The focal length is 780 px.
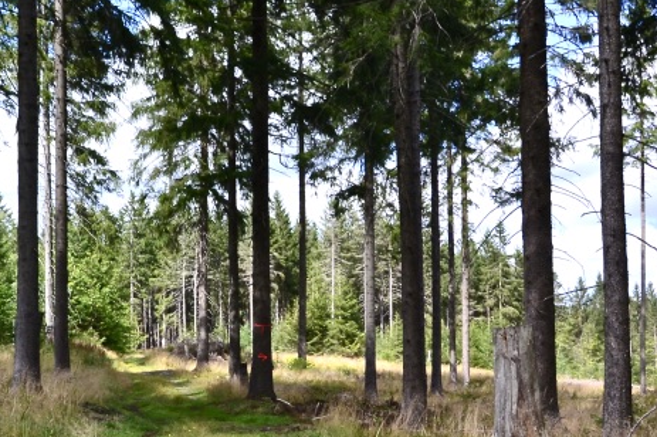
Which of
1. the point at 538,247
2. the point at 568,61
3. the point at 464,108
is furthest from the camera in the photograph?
the point at 464,108

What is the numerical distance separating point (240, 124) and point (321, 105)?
7.25 ft

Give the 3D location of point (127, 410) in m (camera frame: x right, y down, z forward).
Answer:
(-4.27, 4.07, 15.83)

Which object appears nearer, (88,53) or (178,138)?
(88,53)

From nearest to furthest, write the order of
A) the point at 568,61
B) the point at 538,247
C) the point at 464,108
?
the point at 538,247, the point at 568,61, the point at 464,108

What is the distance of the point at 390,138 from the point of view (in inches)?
713

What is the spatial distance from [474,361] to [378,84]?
167ft

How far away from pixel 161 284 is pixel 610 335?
200 feet

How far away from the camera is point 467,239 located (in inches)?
1176

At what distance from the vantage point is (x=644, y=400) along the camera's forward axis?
61.3 feet

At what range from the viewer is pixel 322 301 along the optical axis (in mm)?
63862

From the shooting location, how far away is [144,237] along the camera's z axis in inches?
2351

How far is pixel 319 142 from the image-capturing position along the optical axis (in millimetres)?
19707

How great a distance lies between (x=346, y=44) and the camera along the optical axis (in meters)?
12.7

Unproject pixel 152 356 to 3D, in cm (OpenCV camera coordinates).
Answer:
(-955, 751, 4094)

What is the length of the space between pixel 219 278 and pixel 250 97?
42755 millimetres

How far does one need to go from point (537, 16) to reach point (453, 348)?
878 inches

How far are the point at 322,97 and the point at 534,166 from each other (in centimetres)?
831

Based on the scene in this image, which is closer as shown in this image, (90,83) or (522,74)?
(522,74)

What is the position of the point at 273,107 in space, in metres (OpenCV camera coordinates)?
(-1.36, -2.54, 18.77)

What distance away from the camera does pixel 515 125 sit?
16.8 m

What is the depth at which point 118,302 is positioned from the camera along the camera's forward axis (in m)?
53.4

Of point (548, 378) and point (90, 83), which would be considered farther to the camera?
point (90, 83)
